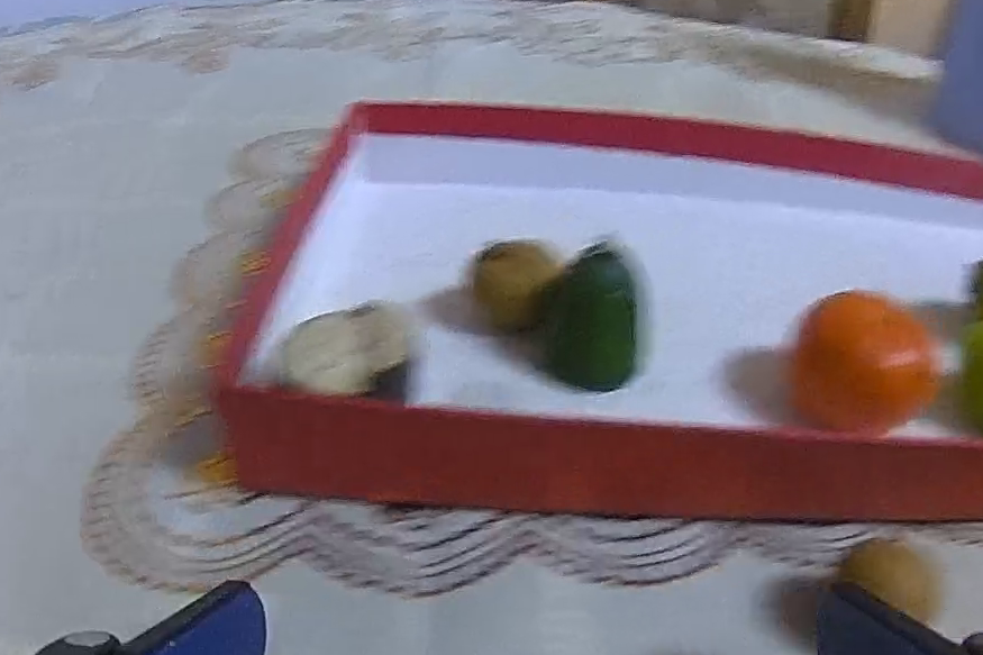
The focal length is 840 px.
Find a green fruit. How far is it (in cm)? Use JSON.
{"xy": [593, 306], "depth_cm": 22.2}
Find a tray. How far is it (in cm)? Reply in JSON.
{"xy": [743, 225], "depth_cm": 32.1}
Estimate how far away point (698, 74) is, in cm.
49.9
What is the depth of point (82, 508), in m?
0.18
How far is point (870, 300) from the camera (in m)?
0.22
